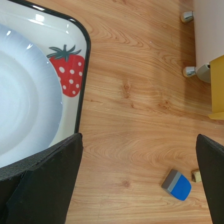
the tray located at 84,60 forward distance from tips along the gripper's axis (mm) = 202
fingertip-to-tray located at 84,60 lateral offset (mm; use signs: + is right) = -94
